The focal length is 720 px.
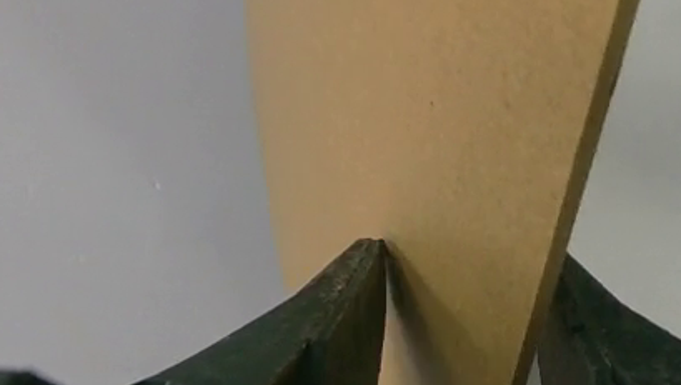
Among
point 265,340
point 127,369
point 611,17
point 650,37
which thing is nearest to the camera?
point 611,17

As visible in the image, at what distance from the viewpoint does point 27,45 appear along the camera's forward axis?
2.025 feet

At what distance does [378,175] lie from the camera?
14.4cm

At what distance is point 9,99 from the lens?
619 mm

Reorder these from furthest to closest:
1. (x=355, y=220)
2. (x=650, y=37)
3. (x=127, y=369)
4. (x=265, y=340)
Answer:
1. (x=127, y=369)
2. (x=650, y=37)
3. (x=355, y=220)
4. (x=265, y=340)

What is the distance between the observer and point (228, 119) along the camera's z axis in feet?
2.319

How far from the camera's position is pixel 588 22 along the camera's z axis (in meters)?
0.070

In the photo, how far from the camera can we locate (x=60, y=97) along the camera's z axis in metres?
0.636

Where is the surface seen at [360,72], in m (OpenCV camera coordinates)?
(0.005, -0.024, 0.148)

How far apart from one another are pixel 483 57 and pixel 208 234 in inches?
25.48

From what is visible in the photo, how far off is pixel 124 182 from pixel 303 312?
0.600 meters

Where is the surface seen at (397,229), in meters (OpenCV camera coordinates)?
(0.011, 0.007, 0.136)

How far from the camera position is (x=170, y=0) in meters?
0.659

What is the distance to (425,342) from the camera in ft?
0.424

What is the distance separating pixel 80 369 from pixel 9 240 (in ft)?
0.440

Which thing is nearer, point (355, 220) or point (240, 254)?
point (355, 220)

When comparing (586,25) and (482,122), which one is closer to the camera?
(586,25)

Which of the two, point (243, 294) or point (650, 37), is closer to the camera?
point (650, 37)

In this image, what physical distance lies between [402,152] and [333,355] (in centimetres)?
5.0

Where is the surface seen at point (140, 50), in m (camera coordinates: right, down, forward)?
(-0.169, -0.123, 0.657)

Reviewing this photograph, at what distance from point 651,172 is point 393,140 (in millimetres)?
417

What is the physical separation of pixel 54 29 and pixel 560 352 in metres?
0.613

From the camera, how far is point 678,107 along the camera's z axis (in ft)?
1.549
